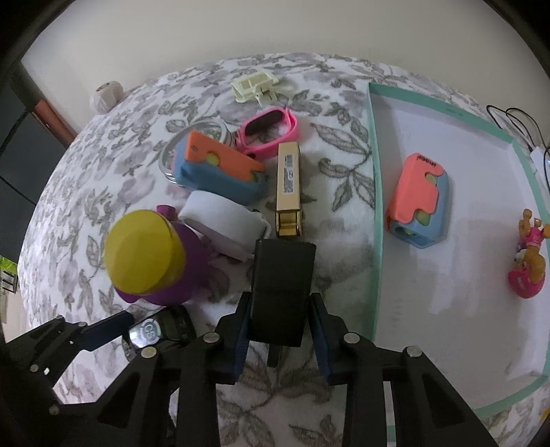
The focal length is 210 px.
distance camera to the spot at pixel (239, 147)	17 centimeters
depth at the spot at pixel (109, 249)	8 centimeters
point-to-point distance the spot at pixel (356, 75)–the spot at pixel (109, 249)	33 centimeters
greater camera distance (the spot at pixel (205, 107), the spot at pixel (244, 327))	The spot at pixel (205, 107)
the spot at pixel (356, 75) range from camera	21 centimeters
measured depth of the spot at pixel (358, 220)	14 centimeters
the spot at pixel (360, 92) distance from lens	19 centimeters
distance from the spot at pixel (244, 327) to the spot at pixel (205, 107)	27 centimeters
